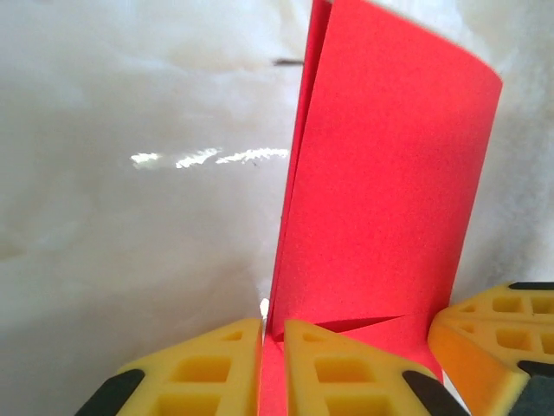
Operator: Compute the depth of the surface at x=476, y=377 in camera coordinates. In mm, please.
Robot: about 113 millimeters
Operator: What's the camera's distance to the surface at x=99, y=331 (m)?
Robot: about 0.075 meters
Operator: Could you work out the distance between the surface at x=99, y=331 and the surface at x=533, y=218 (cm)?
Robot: about 21.1 centimeters
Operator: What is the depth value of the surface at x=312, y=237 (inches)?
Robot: about 4.0 inches
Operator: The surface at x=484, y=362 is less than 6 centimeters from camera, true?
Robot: no
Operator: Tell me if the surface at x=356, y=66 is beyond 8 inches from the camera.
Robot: no
